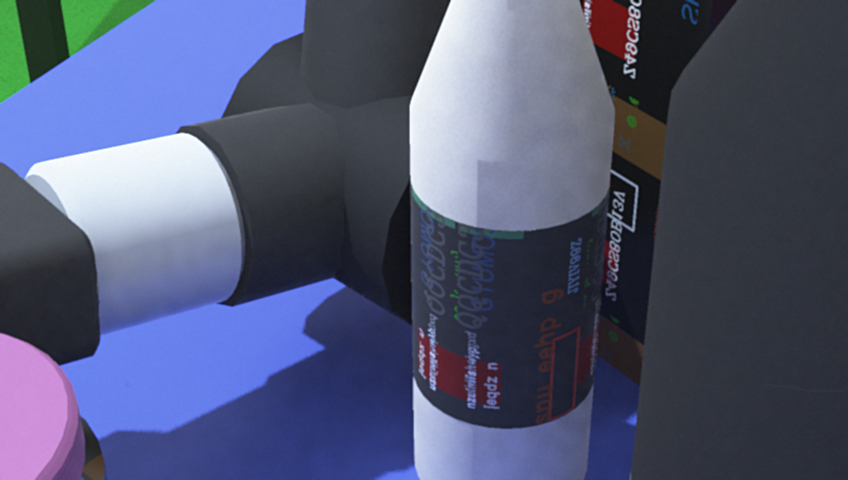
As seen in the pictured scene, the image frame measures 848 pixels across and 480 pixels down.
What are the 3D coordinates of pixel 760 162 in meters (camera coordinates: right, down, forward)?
(0.047, -0.011, 0.199)

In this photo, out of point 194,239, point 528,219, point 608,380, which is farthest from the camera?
point 608,380

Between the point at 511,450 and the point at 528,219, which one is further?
the point at 511,450

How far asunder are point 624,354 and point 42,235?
0.725ft

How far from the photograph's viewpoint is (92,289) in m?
0.420

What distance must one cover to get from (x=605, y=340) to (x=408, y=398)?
0.253ft

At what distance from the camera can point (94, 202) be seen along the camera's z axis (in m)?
0.432

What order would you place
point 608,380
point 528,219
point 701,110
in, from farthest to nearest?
point 608,380, point 528,219, point 701,110

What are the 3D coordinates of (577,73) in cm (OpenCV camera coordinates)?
(4.2, -4.6, 39.5)

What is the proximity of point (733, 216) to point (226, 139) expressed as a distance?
283 mm

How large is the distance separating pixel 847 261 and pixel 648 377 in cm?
6.0

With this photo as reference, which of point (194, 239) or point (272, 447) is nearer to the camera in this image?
point (194, 239)

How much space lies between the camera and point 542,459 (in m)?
0.460

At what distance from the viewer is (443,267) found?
1.392 ft

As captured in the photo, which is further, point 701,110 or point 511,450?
point 511,450

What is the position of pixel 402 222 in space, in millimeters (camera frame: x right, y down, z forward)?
(-7, -6, 466)

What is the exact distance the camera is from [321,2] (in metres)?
0.487

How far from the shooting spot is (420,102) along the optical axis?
410 millimetres

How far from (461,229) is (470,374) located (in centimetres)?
5.3

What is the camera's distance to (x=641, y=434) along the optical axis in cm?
25.2

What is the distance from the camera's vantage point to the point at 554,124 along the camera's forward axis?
0.394 metres

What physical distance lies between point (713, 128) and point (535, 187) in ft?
0.629

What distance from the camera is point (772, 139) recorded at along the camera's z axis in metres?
0.198
